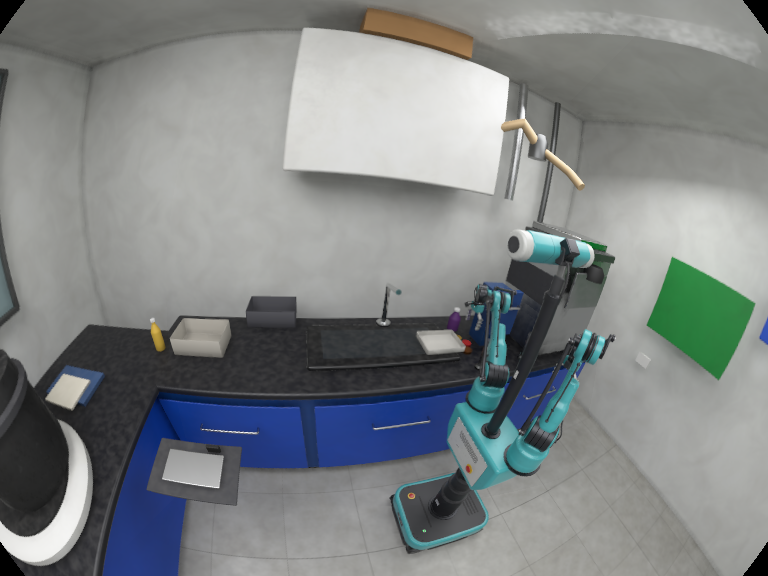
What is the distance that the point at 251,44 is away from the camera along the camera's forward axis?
1432mm

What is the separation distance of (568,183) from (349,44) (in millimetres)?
2798

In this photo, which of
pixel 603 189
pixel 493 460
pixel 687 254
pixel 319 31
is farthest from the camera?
pixel 603 189

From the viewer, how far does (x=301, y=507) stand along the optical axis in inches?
55.31

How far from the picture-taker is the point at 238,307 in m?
2.355

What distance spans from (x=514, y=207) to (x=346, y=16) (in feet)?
7.787

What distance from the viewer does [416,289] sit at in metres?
2.732

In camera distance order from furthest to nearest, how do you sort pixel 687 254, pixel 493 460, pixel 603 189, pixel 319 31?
pixel 603 189
pixel 687 254
pixel 319 31
pixel 493 460

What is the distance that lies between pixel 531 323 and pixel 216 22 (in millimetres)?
3326

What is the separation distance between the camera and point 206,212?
1.939 meters

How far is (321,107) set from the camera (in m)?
1.479

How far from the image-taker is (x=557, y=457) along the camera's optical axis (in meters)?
1.875

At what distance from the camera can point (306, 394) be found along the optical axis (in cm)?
131.8

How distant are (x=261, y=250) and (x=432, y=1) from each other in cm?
229.1

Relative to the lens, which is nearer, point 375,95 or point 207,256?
point 375,95

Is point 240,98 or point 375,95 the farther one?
point 240,98

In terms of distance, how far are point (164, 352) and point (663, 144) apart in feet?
14.528

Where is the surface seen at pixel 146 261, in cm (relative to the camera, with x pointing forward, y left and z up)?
(192.0, 222.5, 24.8)

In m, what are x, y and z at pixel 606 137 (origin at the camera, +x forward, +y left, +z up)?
(2.068, -2.493, 1.686)

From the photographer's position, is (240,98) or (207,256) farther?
(207,256)

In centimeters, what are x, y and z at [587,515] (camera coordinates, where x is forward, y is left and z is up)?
(125.5, -164.7, -184.1)

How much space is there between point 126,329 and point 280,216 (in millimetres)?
1557

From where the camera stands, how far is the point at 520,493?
158.1 centimetres
